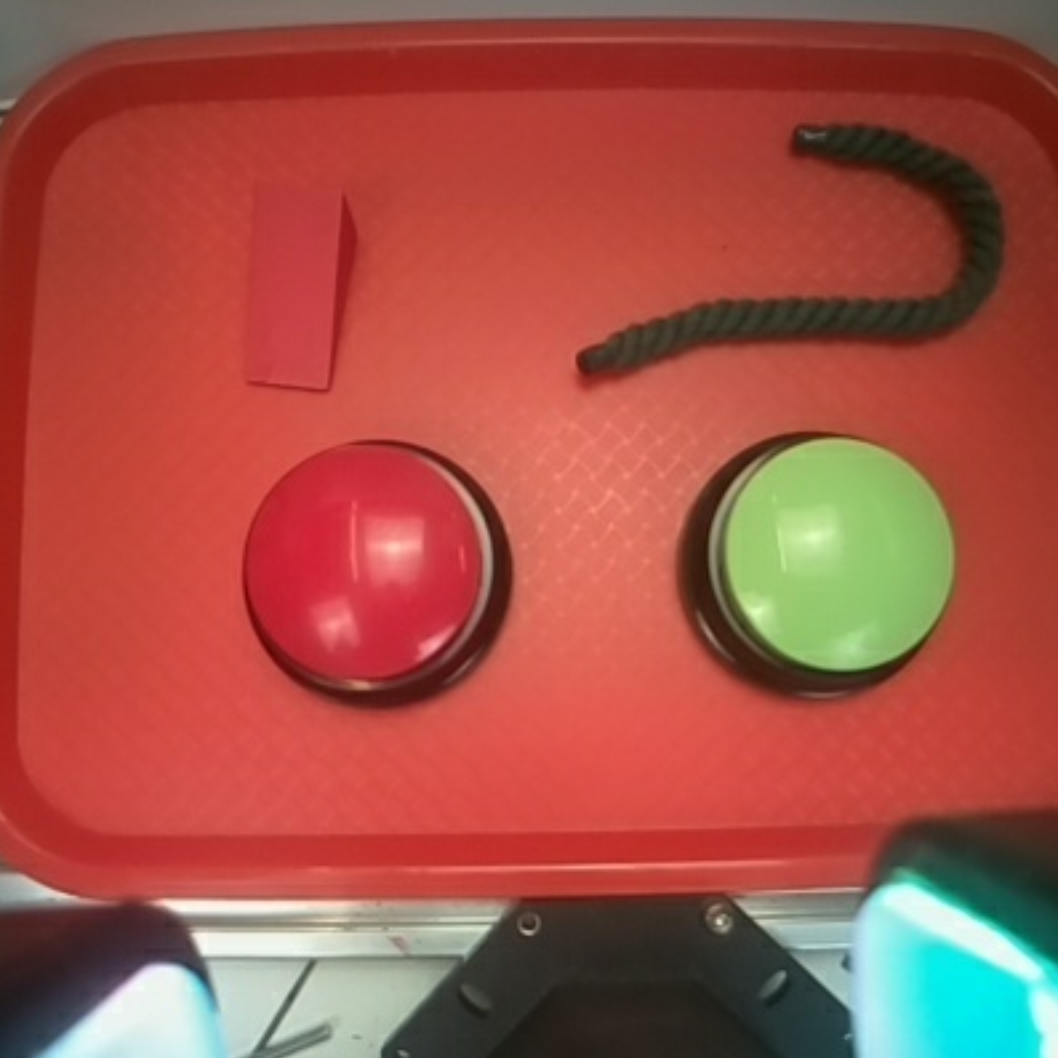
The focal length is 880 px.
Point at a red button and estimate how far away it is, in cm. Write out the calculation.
Pixel: (374, 563)
Edges: (356, 446), (386, 701)
Apparent size = sqrt((386 - 356)^2 + (701 - 446)^2) = 257 px
Physical size ≈ 8.1 cm
Distance from the camera = focal length * physical size / apparent size = 880 * 8.1 / 257 = 27.7 cm
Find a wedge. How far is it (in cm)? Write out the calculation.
Pixel: (297, 289)
Edges: (289, 386), (305, 187)
Apparent size = sqrt((305 - 289)^2 + (386 - 187)^2) = 200 px
Physical size ≈ 6.9 cm
Distance from the camera = focal length * physical size / apparent size = 880 * 6.9 / 200 = 30.4 cm
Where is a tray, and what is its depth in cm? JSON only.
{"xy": [33, 790], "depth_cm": 29.3}
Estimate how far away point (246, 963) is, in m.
0.296
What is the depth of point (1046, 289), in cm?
31.3
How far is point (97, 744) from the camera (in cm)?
29.5
